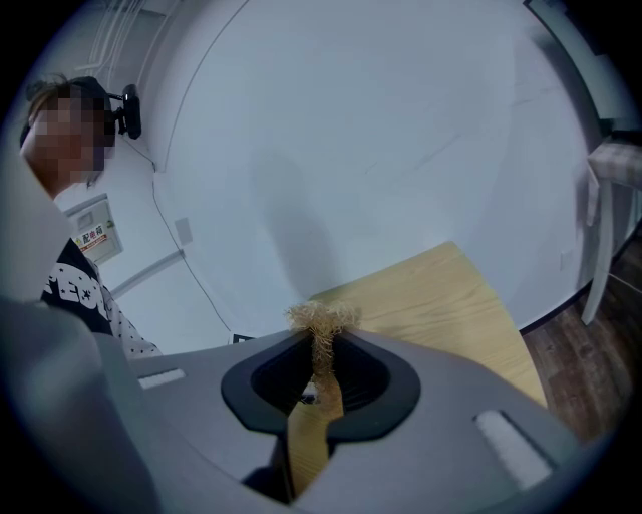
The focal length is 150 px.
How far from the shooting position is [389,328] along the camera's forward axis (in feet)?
0.908

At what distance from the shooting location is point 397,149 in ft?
1.083

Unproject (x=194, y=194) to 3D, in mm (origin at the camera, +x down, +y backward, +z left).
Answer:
(-348, -733, 766)

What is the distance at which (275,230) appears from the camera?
1.978 ft

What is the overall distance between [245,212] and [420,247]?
0.696 metres

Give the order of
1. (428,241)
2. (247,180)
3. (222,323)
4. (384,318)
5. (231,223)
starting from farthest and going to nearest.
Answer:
1. (222,323)
2. (231,223)
3. (247,180)
4. (428,241)
5. (384,318)

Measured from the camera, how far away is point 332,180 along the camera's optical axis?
0.436m

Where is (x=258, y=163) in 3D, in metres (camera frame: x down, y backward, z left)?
(-0.332, -0.500, 0.232)

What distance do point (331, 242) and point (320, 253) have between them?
0.221 feet

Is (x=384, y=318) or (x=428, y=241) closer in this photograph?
(x=384, y=318)

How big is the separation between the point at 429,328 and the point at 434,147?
0.424 meters

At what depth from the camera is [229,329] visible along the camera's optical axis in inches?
37.05

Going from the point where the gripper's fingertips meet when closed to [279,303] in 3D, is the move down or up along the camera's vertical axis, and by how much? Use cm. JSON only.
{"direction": "down", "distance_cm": 24.2}

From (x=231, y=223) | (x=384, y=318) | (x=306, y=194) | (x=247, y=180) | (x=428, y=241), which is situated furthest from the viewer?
(x=231, y=223)

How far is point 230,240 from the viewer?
75.1 centimetres

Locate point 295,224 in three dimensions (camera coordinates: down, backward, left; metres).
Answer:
(-0.101, -0.554, 0.092)

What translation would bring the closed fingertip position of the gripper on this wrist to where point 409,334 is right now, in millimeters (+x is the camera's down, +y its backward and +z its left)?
(99, -126, -171)

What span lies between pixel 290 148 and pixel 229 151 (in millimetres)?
319

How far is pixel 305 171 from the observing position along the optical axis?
0.453 meters

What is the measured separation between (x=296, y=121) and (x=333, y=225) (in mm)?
359

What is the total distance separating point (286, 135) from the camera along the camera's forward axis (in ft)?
1.372

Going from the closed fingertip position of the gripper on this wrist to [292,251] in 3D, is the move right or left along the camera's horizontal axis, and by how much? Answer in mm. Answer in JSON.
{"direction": "left", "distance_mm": 107}

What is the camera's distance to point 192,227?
88.7 cm

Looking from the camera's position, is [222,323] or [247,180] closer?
[247,180]

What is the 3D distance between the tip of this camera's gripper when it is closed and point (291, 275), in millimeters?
589

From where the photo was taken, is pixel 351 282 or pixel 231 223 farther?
pixel 231 223

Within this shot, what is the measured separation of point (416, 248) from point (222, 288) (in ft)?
4.101
